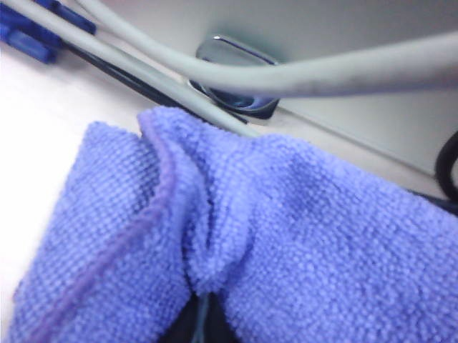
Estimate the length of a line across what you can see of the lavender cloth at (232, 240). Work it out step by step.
Physical span ≈ 4.9 cm
Edge pixels: (232, 134), (232, 327)
Span in the image = 327 − 134 = 193 px
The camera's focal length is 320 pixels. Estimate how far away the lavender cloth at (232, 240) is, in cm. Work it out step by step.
Depth = focal length × physical span ÷ span in the image = 320 × 4.9 ÷ 193 = 8.1 cm
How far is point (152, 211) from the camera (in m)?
0.075
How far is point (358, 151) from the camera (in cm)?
14.9
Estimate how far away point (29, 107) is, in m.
0.115
